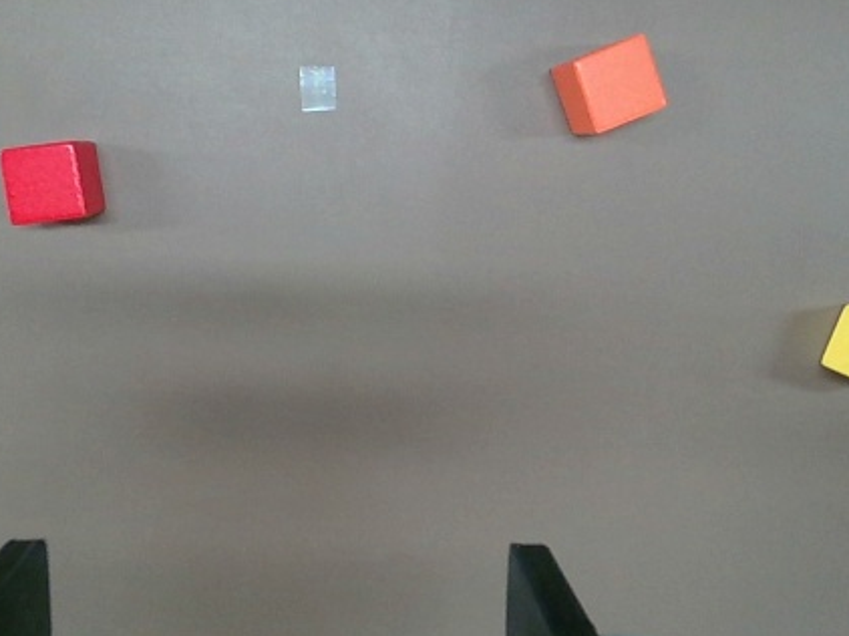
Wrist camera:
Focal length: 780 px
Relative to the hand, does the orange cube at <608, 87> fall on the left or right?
right
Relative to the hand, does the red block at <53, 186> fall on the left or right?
left
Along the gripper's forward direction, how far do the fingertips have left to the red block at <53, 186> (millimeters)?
338 mm
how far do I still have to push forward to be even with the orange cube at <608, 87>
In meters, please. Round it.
0.35 m
